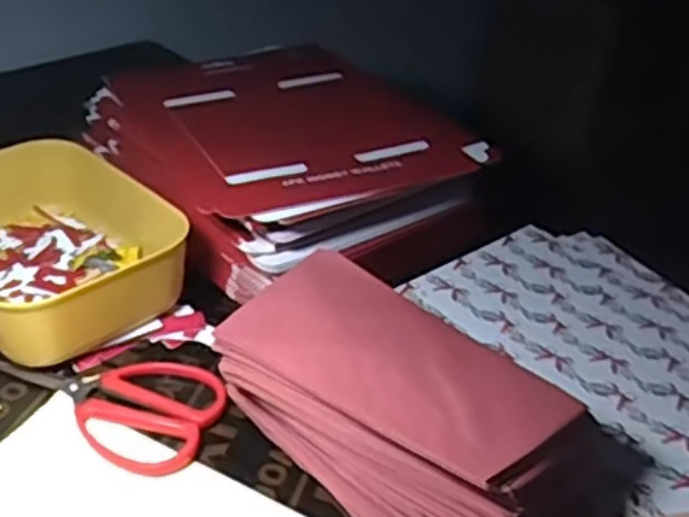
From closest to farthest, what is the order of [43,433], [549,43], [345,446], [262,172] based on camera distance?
[345,446]
[43,433]
[262,172]
[549,43]

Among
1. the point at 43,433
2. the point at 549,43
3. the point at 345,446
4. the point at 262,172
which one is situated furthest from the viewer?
the point at 549,43

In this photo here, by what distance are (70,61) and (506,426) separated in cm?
70.5

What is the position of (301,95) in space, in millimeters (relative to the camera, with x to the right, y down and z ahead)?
(-35, -133, 679)

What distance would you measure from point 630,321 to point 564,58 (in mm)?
208

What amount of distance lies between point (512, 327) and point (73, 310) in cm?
27.7

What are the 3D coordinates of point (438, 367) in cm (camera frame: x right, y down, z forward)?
(4.7, 5.5, 42.1)

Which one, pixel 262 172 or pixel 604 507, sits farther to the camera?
pixel 262 172

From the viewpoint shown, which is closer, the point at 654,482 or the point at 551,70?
the point at 654,482

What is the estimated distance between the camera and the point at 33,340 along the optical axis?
0.479 m

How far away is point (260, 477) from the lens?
1.473 feet

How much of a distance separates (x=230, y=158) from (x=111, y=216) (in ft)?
0.330

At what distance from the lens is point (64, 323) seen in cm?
48.8

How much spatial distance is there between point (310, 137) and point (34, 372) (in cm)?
26.3

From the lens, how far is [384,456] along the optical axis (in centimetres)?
39.0

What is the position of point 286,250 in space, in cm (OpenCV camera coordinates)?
(-3.9, -0.5, 54.9)

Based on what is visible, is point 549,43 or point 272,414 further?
point 549,43

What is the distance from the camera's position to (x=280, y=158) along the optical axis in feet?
1.969

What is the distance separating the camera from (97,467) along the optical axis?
0.445m

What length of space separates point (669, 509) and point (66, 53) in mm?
745

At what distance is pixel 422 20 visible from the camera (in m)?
0.738

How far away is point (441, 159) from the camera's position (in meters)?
0.604

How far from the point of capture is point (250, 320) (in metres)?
0.446
